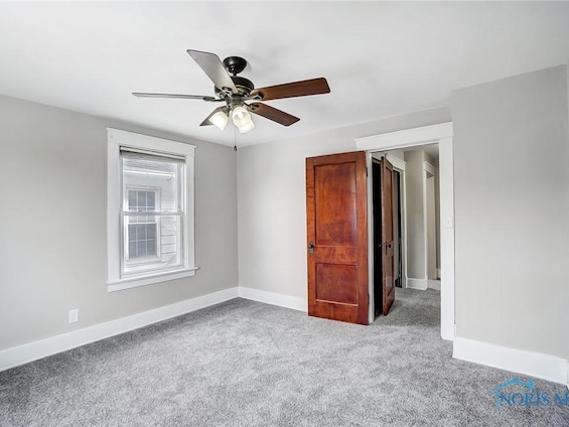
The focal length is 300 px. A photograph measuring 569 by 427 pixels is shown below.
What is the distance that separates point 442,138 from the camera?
121 inches

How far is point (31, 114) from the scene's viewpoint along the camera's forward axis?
2745 mm

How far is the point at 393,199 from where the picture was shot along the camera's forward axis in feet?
14.9

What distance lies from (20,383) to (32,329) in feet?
1.78

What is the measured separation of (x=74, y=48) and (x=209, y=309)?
3283 mm

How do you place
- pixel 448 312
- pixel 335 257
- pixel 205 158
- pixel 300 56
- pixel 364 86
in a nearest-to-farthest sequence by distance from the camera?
pixel 300 56, pixel 364 86, pixel 448 312, pixel 335 257, pixel 205 158

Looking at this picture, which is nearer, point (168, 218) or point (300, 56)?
point (300, 56)

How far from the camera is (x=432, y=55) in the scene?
6.95 feet

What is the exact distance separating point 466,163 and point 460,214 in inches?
17.6

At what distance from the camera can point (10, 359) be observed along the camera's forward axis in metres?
2.57

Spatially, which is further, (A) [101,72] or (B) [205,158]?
(B) [205,158]

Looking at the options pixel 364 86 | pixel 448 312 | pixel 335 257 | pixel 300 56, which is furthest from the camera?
pixel 335 257

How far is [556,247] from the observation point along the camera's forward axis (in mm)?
2301

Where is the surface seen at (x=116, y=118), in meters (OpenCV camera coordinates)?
(-1.89, -1.07, 3.29)

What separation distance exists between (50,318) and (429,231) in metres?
5.96

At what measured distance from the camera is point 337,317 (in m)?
3.64

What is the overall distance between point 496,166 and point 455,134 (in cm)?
44

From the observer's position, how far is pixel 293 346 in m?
2.93

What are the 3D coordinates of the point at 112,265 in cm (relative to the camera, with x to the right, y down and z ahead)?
(-192, 58, 327)

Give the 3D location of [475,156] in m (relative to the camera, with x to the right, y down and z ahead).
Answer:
(1.66, -0.49, 2.60)

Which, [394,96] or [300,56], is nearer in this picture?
[300,56]

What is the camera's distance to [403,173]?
209 inches

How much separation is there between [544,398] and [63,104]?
466 cm
